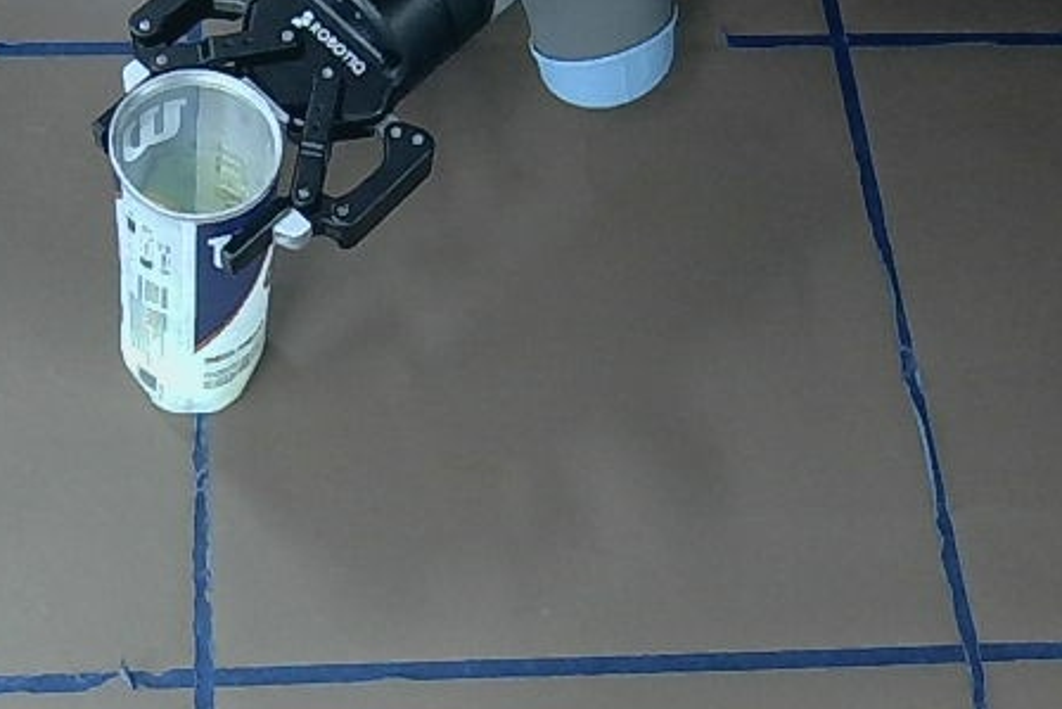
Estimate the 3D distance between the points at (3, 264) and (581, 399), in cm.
33.3
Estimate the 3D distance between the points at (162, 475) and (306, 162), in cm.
22.6
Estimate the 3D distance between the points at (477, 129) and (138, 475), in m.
0.298
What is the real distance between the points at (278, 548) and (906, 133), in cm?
47.1
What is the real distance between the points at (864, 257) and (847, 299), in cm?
3.5
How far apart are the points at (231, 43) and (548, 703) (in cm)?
36.2
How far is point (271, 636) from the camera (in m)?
0.842
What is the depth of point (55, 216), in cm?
94.3
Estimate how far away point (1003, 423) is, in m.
0.915
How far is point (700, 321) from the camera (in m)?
0.930
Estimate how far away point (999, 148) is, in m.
0.991
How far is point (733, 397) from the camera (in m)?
0.916
